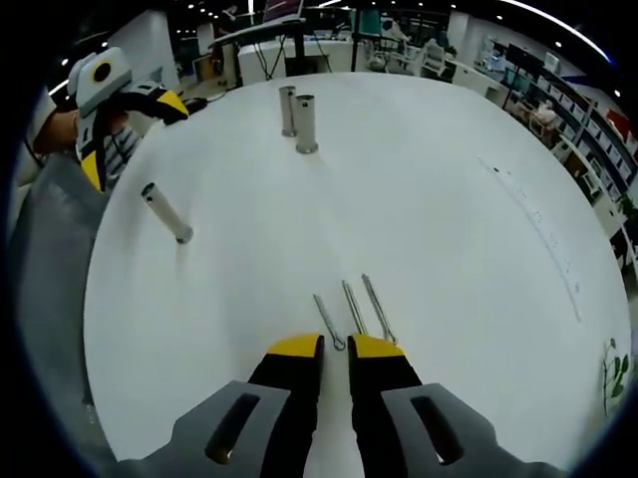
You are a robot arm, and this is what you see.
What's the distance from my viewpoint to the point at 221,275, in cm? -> 14.2 cm
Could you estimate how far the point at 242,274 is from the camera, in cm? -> 14.3 cm
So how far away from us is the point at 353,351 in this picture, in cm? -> 9.3 cm
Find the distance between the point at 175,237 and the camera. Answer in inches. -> 5.9 in
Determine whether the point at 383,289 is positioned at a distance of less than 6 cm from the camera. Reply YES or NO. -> NO
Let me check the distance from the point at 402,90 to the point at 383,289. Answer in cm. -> 48.0 cm
